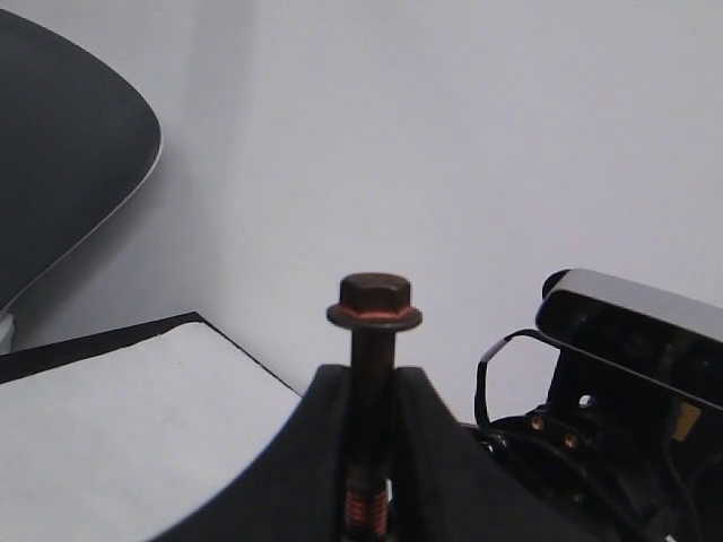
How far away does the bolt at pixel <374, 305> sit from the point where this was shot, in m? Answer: 0.109
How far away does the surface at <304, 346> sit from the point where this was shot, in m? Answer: 0.812
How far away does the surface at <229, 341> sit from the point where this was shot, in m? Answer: 0.854
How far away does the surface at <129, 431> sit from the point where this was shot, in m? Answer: 0.567
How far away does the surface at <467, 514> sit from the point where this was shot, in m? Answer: 0.067
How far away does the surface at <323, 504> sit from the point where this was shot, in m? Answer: 0.069
